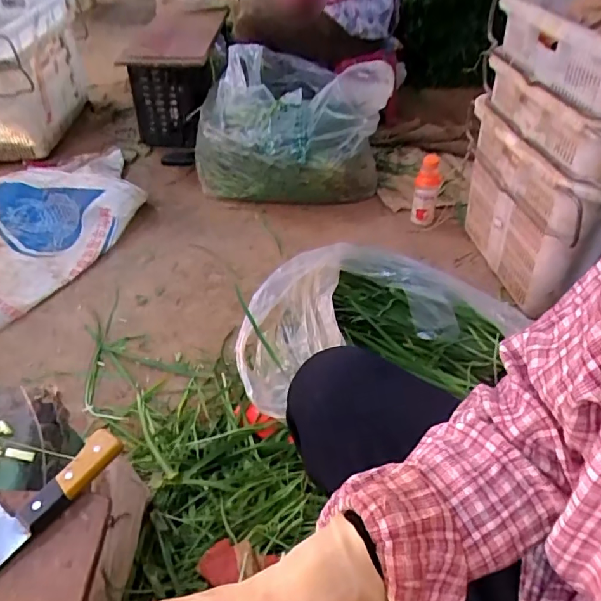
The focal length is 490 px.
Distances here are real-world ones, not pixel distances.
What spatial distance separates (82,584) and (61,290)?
3.003 ft

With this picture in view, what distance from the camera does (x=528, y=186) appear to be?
3.201 feet

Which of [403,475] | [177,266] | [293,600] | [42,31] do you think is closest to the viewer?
[293,600]

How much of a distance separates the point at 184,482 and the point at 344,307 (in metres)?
0.40

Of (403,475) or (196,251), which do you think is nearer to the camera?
(403,475)

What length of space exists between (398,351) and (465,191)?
71.5 cm

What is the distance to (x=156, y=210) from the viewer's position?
1448 millimetres

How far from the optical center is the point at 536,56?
35.94 inches

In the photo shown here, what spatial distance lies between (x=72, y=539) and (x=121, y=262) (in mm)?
940

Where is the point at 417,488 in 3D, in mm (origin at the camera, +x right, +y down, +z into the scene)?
(74, 119, 309)

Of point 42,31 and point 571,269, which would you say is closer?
point 571,269

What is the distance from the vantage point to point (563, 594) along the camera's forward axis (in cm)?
33.4

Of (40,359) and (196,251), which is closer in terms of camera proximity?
(40,359)

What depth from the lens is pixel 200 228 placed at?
1.35 meters

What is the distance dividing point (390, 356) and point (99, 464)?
55.6 cm

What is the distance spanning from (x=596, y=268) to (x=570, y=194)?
0.62 meters

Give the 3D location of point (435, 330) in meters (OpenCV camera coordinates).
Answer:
(0.240, 0.054, 0.871)

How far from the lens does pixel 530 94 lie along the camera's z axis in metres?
0.94

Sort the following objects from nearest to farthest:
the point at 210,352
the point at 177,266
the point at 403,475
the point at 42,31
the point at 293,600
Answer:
the point at 293,600, the point at 403,475, the point at 210,352, the point at 177,266, the point at 42,31

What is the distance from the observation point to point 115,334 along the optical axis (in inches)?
42.63

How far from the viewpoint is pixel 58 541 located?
0.41 m

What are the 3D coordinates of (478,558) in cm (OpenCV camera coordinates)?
(11.2, 16.2, 30.6)

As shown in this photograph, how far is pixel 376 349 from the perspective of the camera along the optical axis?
875 millimetres
